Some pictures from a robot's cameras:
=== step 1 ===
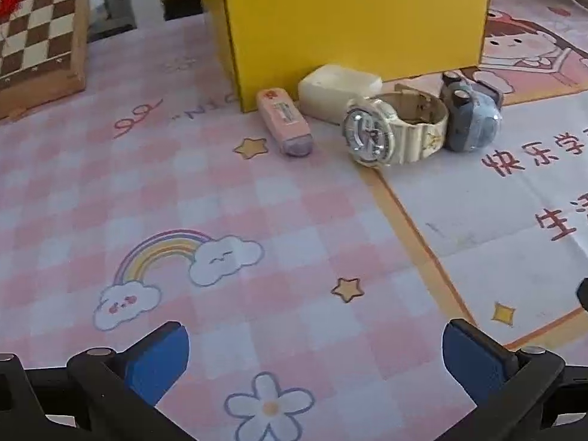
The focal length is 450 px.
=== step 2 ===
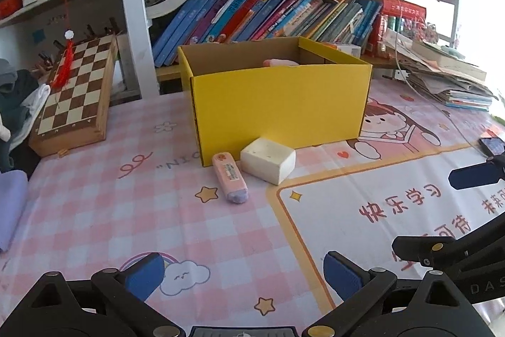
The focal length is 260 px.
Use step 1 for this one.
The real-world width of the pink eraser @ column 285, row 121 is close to 2.7 centimetres.
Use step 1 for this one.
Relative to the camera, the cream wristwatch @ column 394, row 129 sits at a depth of 26.7 centimetres.
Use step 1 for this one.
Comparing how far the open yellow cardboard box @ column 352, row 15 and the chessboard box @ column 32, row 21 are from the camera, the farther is the chessboard box.
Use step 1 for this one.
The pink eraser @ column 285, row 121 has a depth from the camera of 31.3 centimetres.
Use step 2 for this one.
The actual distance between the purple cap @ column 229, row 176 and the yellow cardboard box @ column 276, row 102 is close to 10.2 centimetres.
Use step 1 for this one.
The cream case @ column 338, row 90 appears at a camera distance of 31.9 centimetres.
